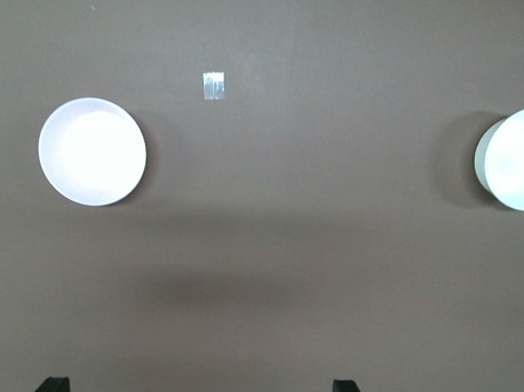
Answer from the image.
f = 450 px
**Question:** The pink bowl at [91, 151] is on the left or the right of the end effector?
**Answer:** left

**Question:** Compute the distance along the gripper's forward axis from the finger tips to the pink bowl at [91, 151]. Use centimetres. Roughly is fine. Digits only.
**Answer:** 38

